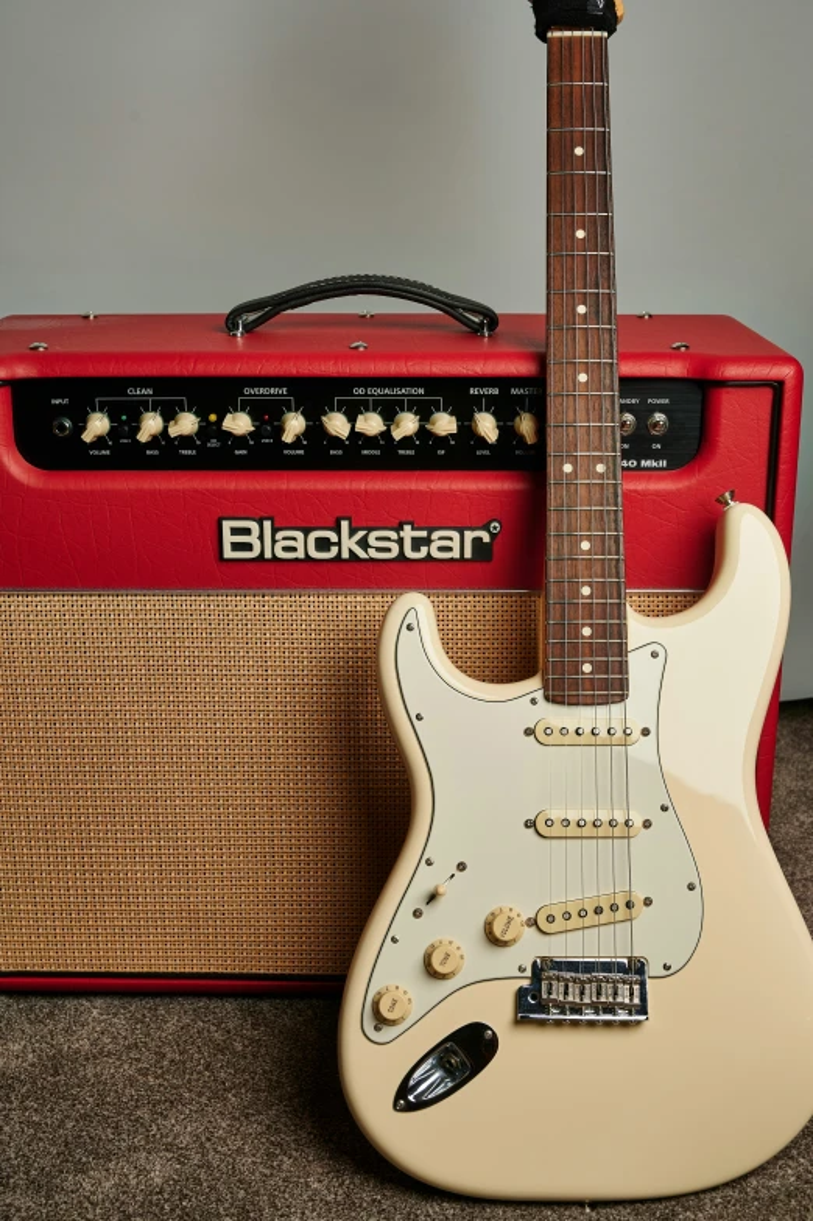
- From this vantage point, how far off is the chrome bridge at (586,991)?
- The camera is 1.37m from the chrome bridge at (586,991).
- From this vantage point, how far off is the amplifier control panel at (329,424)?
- The camera is 1.45m from the amplifier control panel at (329,424).
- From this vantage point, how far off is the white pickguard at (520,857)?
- The camera is 1.38m from the white pickguard at (520,857).
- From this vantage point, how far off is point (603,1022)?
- The camera is 1.36m from point (603,1022).
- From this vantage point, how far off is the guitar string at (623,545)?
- The camera is 1.42m from the guitar string at (623,545).
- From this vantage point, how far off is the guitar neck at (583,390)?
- The camera is 1.42m from the guitar neck at (583,390).
